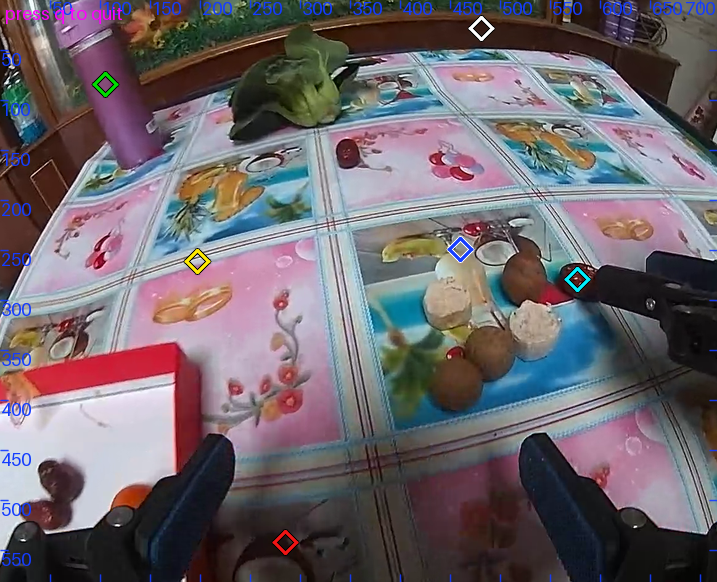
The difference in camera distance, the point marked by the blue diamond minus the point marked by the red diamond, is 9.1 centimeters.
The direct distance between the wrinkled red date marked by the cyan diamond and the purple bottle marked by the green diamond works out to 45.4 centimeters.
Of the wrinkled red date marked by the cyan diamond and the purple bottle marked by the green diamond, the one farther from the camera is the purple bottle.
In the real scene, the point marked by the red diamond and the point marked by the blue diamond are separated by 17.4 centimeters, point to point.
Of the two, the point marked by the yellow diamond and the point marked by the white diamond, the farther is the point marked by the white diamond.
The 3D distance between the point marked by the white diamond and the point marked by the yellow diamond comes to 126.8 centimeters.
